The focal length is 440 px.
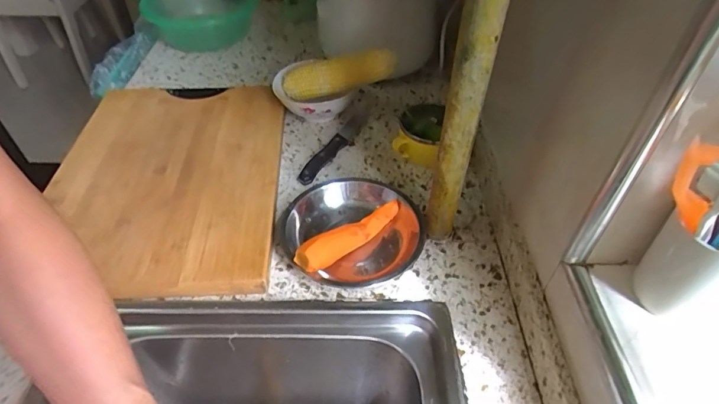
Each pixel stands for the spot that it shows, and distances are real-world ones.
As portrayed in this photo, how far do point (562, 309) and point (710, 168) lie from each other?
0.202 meters

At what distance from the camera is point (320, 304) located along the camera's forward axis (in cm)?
47.5

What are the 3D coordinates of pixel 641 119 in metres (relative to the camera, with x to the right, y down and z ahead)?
(0.187, -0.055, 0.293)

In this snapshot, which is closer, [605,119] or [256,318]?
[256,318]

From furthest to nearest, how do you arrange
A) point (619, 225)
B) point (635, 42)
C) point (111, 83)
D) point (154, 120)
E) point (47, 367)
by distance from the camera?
1. point (111, 83)
2. point (154, 120)
3. point (635, 42)
4. point (619, 225)
5. point (47, 367)

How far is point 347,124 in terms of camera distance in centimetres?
71.2

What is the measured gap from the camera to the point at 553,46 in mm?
674

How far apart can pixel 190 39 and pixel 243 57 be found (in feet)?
0.400

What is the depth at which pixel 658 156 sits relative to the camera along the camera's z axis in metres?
0.299

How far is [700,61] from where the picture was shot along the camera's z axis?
0.254 metres

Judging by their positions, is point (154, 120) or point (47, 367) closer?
point (47, 367)

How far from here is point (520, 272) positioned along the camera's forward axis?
46.6cm

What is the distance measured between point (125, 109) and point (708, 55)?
2.352ft

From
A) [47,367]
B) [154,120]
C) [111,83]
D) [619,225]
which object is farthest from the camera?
[111,83]

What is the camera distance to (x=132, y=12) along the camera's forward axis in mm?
2176

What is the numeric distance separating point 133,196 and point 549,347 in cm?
50.8

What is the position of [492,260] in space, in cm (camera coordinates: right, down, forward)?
(15.7, 6.9, 52.1)

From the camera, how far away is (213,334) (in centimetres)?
46.3

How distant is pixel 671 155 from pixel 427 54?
1.760ft

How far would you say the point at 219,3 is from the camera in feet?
3.318

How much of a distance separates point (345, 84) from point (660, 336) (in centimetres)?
48.9

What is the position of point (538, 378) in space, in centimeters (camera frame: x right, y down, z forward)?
(16.7, 16.5, 41.3)

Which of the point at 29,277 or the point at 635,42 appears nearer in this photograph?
the point at 29,277
